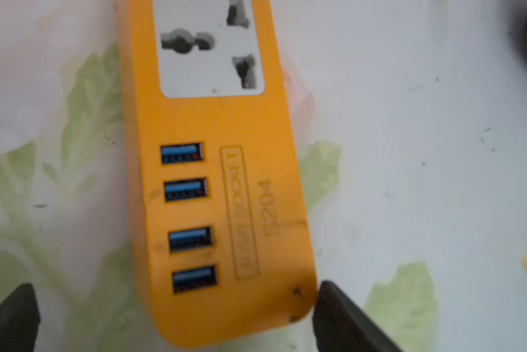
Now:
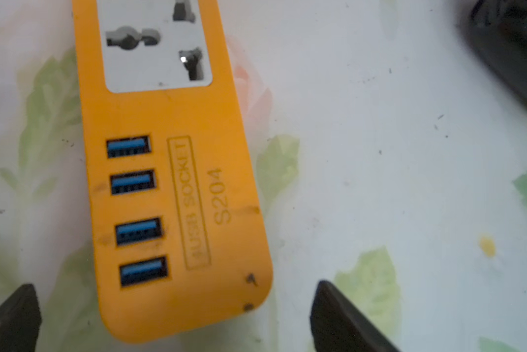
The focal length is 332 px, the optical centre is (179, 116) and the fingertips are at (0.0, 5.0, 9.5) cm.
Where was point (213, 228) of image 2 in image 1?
[262, 239]
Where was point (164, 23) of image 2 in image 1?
[218, 27]
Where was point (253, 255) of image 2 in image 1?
[299, 267]
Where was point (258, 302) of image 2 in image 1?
[302, 314]
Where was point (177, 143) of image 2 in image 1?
[229, 152]
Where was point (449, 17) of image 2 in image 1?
[502, 23]
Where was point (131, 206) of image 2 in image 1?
[183, 213]
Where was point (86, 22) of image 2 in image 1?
[142, 22]
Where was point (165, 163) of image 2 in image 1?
[217, 172]
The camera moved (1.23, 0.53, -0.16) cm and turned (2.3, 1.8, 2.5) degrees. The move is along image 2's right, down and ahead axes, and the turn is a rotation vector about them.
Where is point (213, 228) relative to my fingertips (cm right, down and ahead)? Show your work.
In image 1: (262, 239)
Lens distortion: small
Corrected for the turn = (262, 239) rotated by (-2.3, -1.8, -2.5) degrees = (258, 250)
Shift in x = 258 - 213 = 45 px
Pixels from centre = 258 - 179 = 79 px
Depth = (focal length · move right - pixels from centre · move ahead) / shift = (332 · 1.23 - 79 · (-0.16)) / 45 = (408.36 - (-12.64)) / 45 = 421 / 45 = 9.4 cm
Right of the camera ≈ 1.0 cm
Down from the camera ≈ 2.9 cm
From the fingertips = (right, down, depth) - fingertips = (1.0, 2.9, 9.4) - (0.0, 5.0, 9.5) = (1.0, -2.1, -0.1) cm
Between the fingers? no
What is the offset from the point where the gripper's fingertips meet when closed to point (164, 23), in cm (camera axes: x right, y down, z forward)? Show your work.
In image 1: (218, 27)
Lens distortion: small
Corrected for the turn = (218, 27) rotated by (-2.3, -1.8, -2.5) degrees = (204, 40)
Shift in x = 204 - 164 = 40 px
Pixels from centre = 204 - 179 = 25 px
Depth = (focal length · move right - pixels from centre · move ahead) / shift = (332 · 1.23 - 25 · (-0.16)) / 40 = (408.36 - (-4)) / 40 = 412.36 / 40 = 10.3 cm
Right of the camera ≈ -0.5 cm
Down from the camera ≈ -2.7 cm
From the fingertips = (right, down, depth) - fingertips = (-0.5, -2.7, 10.3) - (0.0, 5.0, 9.5) = (-0.5, -7.7, 0.8) cm
Between the fingers? no
